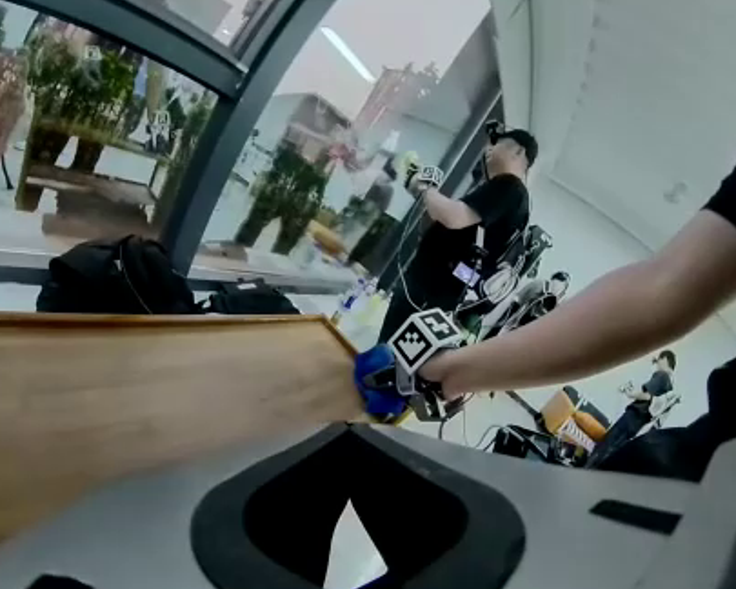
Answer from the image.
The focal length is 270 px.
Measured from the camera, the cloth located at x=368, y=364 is 51 centimetres away.
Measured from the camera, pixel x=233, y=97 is 56 centimetres away.
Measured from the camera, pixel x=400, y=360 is 41 centimetres away.
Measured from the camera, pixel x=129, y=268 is 54 centimetres away.
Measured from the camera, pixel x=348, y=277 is 185 centimetres away.
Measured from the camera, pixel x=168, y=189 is 65 centimetres away.
